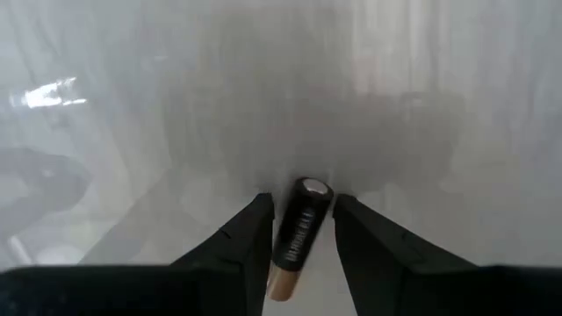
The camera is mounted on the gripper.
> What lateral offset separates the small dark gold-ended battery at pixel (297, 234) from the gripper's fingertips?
left 0.2 inches
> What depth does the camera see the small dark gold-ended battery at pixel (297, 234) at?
3.7 inches
